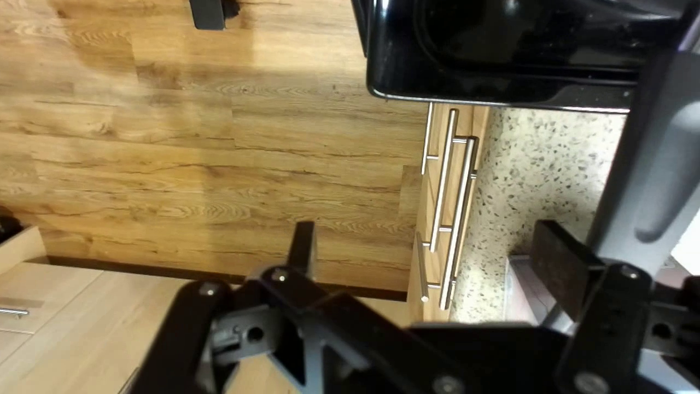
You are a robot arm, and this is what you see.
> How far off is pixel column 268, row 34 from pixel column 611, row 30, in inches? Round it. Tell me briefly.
The 3D distance between pixel column 611, row 30 and pixel column 268, row 34 comes to 40 inches.
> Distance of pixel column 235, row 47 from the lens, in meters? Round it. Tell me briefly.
Measured from the camera, pixel column 235, row 47 is 1.10 meters away.
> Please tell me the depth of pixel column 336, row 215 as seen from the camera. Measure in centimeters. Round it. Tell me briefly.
The camera sees pixel column 336, row 215 at a depth of 129 centimeters.
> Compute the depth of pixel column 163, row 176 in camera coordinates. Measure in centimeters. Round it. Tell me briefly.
Seen from the camera, pixel column 163, row 176 lies at a depth of 130 centimeters.
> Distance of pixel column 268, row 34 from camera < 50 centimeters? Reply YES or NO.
NO
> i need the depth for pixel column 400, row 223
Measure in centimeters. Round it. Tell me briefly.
Pixel column 400, row 223 has a depth from the camera of 128 centimeters.
